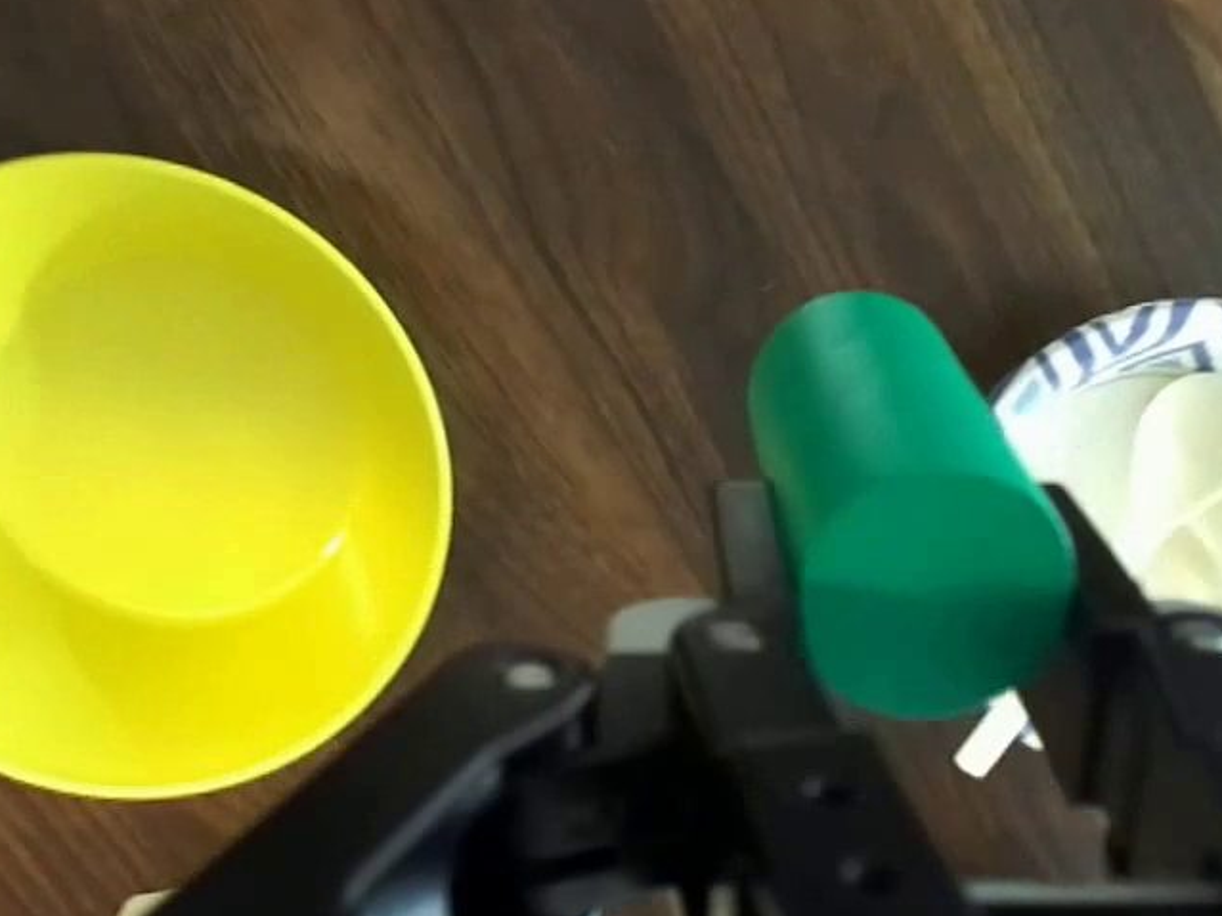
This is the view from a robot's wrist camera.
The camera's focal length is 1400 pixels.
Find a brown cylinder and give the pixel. Not in frame.
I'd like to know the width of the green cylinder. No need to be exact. 1 inch.
